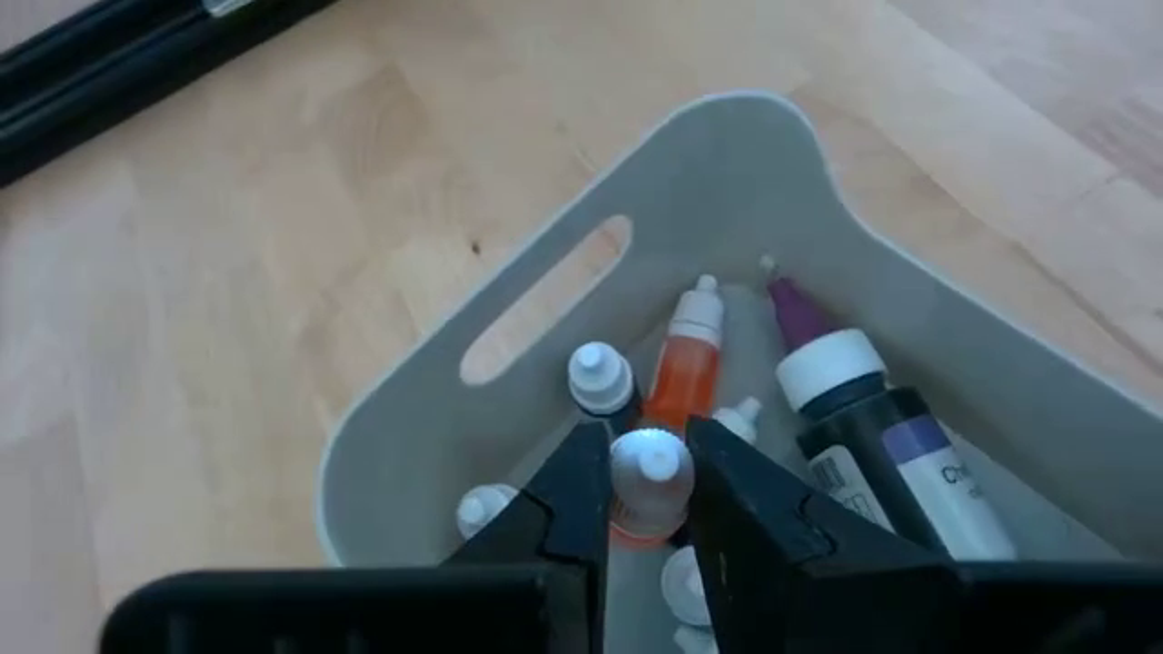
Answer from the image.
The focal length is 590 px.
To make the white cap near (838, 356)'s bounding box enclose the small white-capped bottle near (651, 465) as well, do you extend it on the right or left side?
Left.

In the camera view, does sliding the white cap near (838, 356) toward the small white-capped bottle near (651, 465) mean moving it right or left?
Left.

